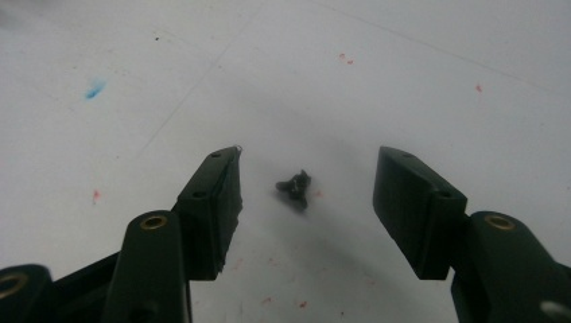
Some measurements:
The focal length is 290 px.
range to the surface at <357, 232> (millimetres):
129
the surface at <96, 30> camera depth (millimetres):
173
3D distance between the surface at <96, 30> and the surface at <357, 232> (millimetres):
186
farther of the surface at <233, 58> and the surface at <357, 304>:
surface at <233, 58>
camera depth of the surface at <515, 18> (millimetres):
181
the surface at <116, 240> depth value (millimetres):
126
